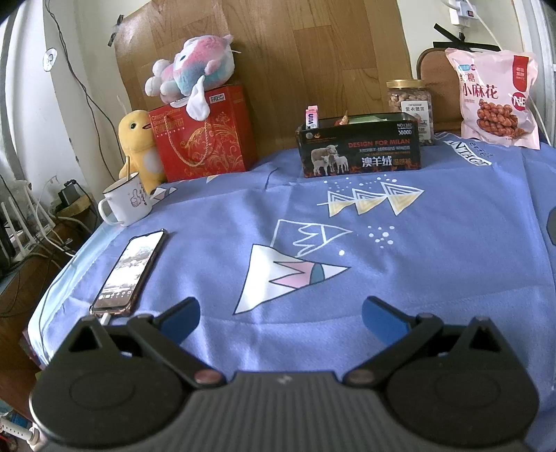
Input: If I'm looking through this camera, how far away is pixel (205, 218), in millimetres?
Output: 382 millimetres or so.
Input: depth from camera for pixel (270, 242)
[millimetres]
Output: Depth: 290 millimetres.
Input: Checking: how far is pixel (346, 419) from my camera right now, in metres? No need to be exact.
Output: Roughly 0.04 metres from the viewpoint.
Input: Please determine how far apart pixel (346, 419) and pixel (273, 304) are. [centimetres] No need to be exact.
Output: Around 18 centimetres, point to point.
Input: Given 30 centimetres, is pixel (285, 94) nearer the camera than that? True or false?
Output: False.
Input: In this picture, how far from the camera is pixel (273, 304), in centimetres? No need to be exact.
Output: 22 centimetres, roughly.
